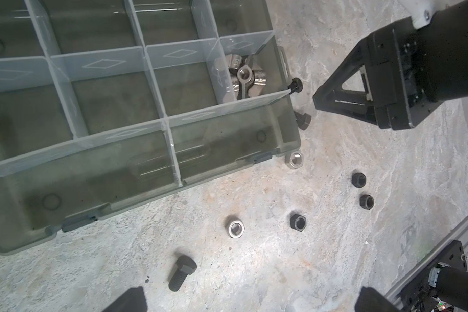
If I exchange the positions of the divider at x=44, y=32 and the black screw at x=186, y=266, which way does the black screw at x=186, y=266 travel in this photo, left or right?
Left
When shrinking the frame from the right edge only, which survives the crop longest, the divider at x=44, y=32 or the nut at x=297, y=221?
The divider
Trimming the image from the top edge downward, which of the divider at x=44, y=32 or the black screw at x=186, y=266 stays visible longer?
The black screw
Held up as a printed transparency and seen from its reverse side, which side of the black screw at x=186, y=266 would the nut at x=297, y=221 be on, right or left?
Left
If the nut at x=297, y=221 gets picked up only if it is not farther from the camera than the divider at x=44, y=32, does the nut at x=297, y=221 get picked up?
No
